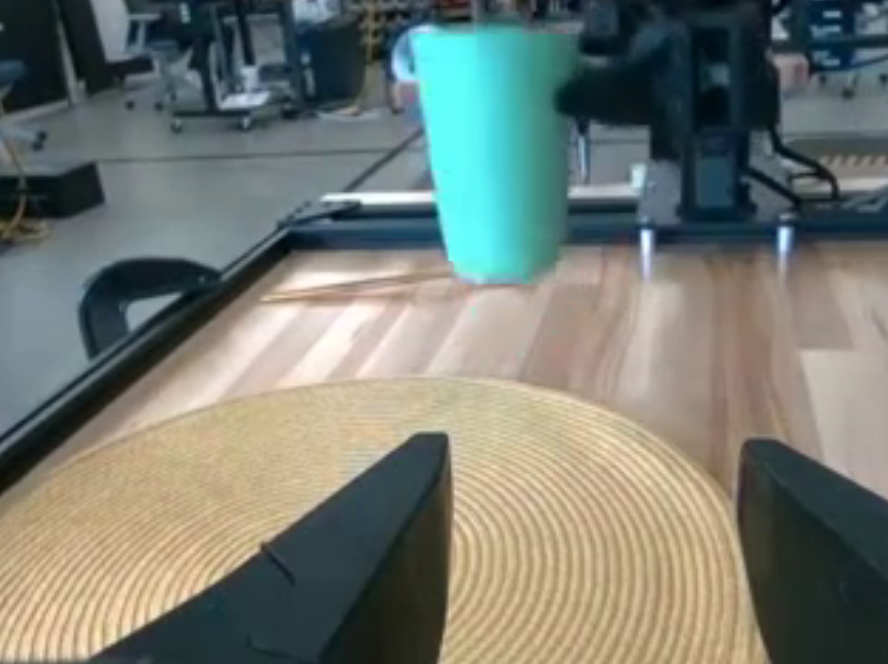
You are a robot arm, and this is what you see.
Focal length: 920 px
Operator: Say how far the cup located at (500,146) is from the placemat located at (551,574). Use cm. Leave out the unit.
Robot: 20.0
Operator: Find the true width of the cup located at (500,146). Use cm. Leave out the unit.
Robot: 6.7
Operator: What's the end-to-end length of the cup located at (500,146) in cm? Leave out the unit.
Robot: 12.7
